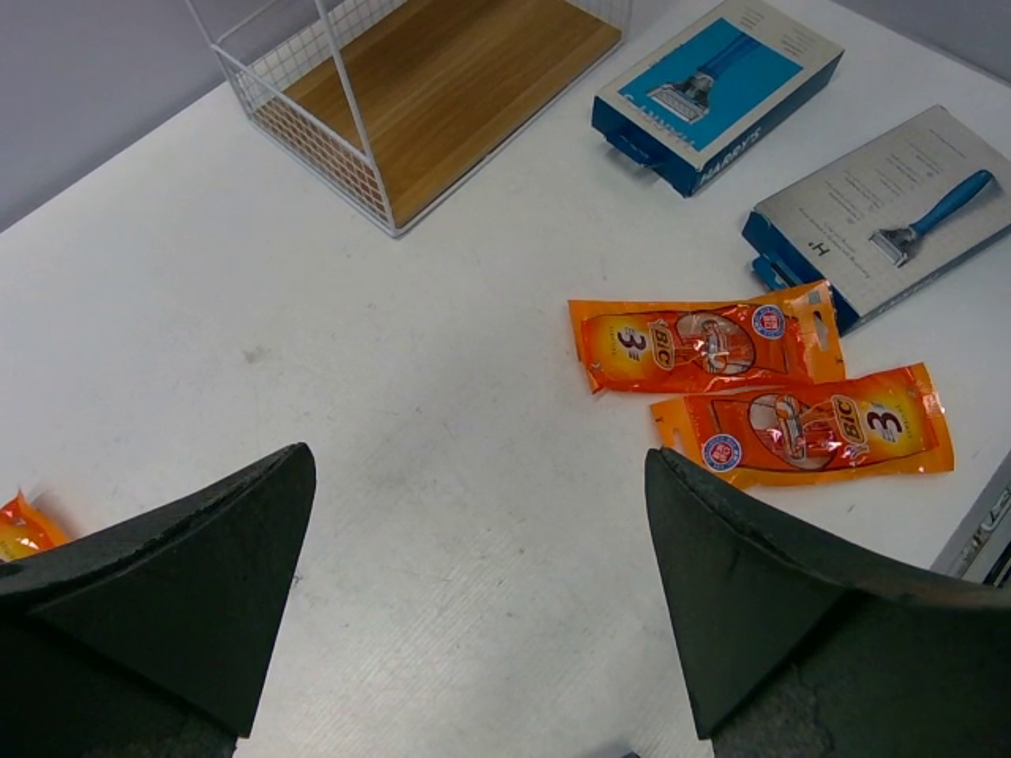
Q: If the blue razor box @ [686, 111] had to be moved to sit on the centre marker, should it go right or left?
A: left
Q: Suppose the photo fades out column by column, beginning on the left. Is the orange packet @ [760, 340] gone before the middle of the picture?
A: no
